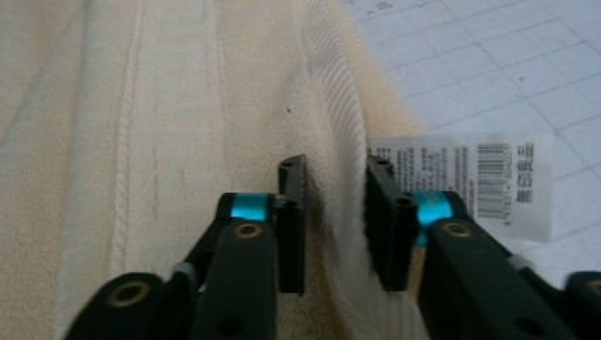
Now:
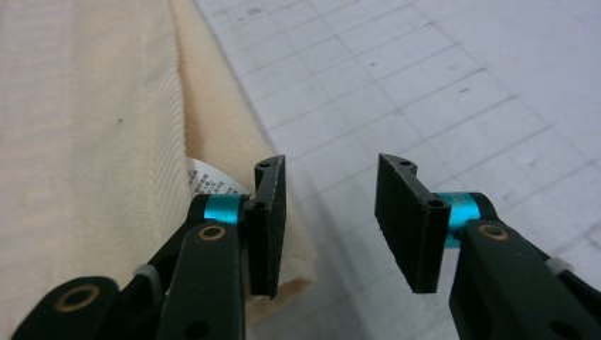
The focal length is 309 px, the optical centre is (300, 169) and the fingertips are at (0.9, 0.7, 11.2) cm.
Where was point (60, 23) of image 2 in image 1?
out of view
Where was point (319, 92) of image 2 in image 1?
[466, 101]
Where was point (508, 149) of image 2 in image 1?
out of view
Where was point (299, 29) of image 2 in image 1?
[436, 30]
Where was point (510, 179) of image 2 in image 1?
out of view
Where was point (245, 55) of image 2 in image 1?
[380, 51]
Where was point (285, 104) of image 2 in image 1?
[430, 108]
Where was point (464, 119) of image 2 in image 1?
out of view
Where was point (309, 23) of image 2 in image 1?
[446, 26]
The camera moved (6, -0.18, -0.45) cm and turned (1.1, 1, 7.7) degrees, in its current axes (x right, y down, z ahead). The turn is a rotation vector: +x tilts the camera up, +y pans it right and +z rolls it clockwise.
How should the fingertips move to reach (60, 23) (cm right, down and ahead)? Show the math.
In image 1: out of view, so can't triangulate
Depth ≈ 20.5 cm
Right of the camera ≈ -16.1 cm
Down from the camera ≈ -9.8 cm
From the fingertips = (right, down, depth) - fingertips = (-16.1, -9.8, 20.5) - (0.9, 0.7, 11.2) = (-17.0, -10.5, 9.3) cm
Would the fingertips close on that exact spot? no
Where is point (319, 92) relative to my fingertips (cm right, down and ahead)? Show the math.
In image 1: (466, 101)
Lens distortion: small
Without the rotation = (466, 101) rotated by (-1.1, -1, -7.7) degrees = (448, 87)
Parallax in x = 448 - 319 = 129 px
Pixels from centre = 448 - 300 = 148 px
Depth = (focal length × move right - pixels from centre × move ahead) / parallax = (309 × 6 - 148 × (-0.45)) / 129 = (1854 - (-66.6)) / 129 = 1920.6 / 129 = 14.9 cm
Right of the camera = (x - centre x) × depth / focal length = (319 - 300) × 14.9 / 309 = 0.9 cm
Down from the camera = (y - centre y) × depth / focal length = (92 - 169) × 14.9 / 309 = -3.7 cm
From the fingertips = (right, down, depth) - fingertips = (0.9, -3.7, 14.9) - (0.9, 0.7, 11.2) = (0.0, -4.4, 3.7) cm
Would the fingertips close on that exact spot? no
